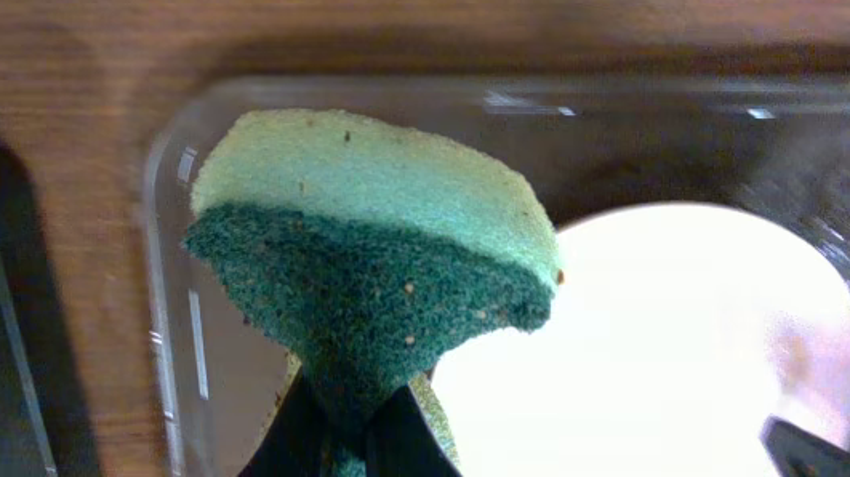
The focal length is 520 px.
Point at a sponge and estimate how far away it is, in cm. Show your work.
Position in the image: (370, 231)
Endpoints: (272, 111), (461, 341)
Span in the image = √((461 - 272)² + (341 - 111)²) = 298 px
Physical span ≈ 4.1 cm
Distance = focal length · physical span / span in the image = 520 · 4.1 / 298 = 7.2 cm
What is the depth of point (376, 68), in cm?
21.0
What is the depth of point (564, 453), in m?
0.255
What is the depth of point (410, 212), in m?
0.066
